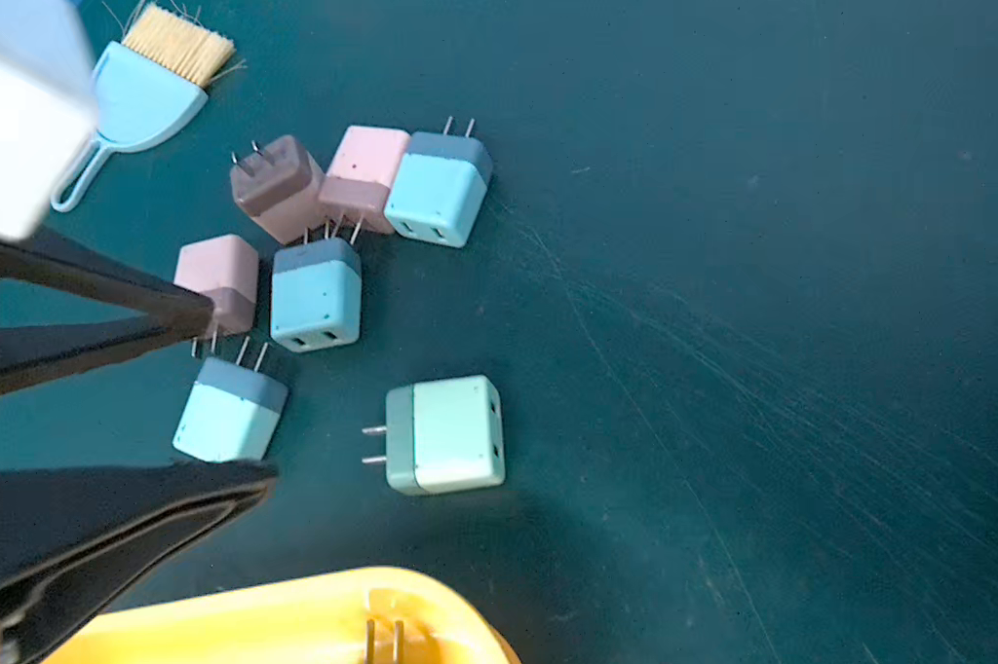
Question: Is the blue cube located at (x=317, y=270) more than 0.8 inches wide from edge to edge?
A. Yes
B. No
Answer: A.

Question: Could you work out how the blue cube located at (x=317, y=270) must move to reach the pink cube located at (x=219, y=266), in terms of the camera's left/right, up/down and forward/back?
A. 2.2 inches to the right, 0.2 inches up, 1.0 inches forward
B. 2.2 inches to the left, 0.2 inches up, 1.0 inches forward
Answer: B.

